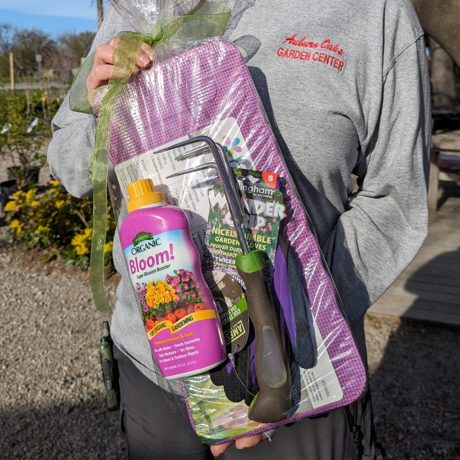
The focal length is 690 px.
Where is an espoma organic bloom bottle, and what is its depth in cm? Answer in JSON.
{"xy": [170, 285], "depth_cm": 73.0}
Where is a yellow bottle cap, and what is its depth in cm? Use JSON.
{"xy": [142, 194], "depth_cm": 75.9}
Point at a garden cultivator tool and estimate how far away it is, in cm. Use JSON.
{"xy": [257, 297], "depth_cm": 73.6}
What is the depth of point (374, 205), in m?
0.87
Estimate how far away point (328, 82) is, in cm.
82.4
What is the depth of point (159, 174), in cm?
79.1
